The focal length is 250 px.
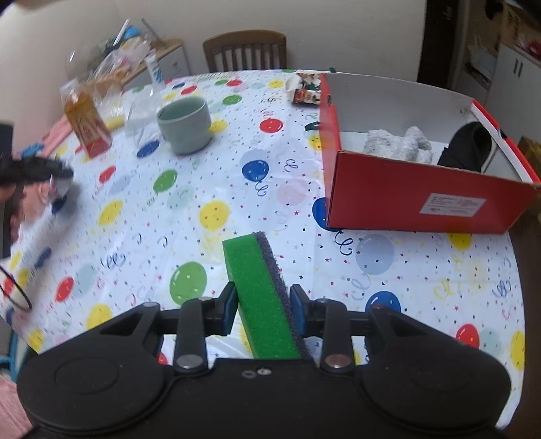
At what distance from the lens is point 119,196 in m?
0.36

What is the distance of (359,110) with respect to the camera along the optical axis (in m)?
0.35

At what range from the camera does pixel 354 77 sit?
1.017ft

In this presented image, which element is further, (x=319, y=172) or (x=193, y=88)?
(x=193, y=88)

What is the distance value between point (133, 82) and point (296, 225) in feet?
3.06

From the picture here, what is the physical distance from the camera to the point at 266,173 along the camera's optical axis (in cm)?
34.5

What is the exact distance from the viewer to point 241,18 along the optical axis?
925 millimetres

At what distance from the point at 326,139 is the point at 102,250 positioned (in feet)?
1.10

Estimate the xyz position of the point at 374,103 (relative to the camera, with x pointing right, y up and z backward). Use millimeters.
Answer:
(174, 202, -337)

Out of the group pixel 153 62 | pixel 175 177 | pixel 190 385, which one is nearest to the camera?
pixel 190 385

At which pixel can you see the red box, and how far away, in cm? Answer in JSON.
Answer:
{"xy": [423, 202], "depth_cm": 22.0}

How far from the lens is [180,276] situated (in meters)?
0.27

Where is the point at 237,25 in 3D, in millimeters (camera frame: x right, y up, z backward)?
(-142, 1044, -960)

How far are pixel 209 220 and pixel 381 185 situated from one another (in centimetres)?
20.2

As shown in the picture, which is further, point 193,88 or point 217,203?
point 193,88

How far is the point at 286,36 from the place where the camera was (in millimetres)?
993

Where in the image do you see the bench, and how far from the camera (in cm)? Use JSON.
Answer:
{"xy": [209, 175], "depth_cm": 35.6}

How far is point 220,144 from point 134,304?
0.28 m

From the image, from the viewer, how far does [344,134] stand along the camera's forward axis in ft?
1.26
